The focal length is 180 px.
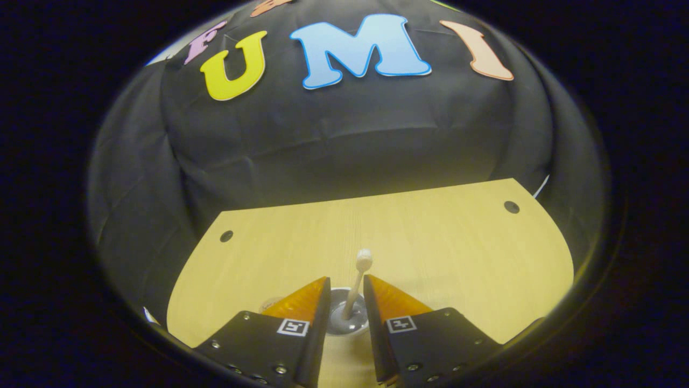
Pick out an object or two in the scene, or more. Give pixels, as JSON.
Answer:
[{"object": "toothbrush", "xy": [356, 285]}, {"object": "cup", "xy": [347, 319]}]

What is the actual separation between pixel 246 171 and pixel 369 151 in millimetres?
463

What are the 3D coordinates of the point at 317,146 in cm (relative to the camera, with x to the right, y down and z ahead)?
(-8.1, -17.3, 48.3)

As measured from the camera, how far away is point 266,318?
0.065m

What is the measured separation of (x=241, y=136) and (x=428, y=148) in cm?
61.6

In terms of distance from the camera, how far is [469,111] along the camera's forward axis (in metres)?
0.332

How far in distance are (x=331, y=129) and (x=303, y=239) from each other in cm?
34.2

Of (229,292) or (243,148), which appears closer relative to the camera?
(229,292)

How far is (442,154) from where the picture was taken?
42.9cm

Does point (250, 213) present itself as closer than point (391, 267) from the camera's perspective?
No

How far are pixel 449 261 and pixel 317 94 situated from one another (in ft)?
1.819

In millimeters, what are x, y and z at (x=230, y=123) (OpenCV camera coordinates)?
(-421, -312, 472)

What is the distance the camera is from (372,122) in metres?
0.415

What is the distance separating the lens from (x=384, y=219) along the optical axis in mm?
418

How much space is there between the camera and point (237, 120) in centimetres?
46.4

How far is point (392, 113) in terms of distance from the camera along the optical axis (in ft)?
1.286

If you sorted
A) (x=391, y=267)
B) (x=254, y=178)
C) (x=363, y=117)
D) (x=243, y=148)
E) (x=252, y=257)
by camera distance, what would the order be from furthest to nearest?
(x=254, y=178), (x=243, y=148), (x=363, y=117), (x=252, y=257), (x=391, y=267)

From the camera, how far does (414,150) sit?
17.33 inches
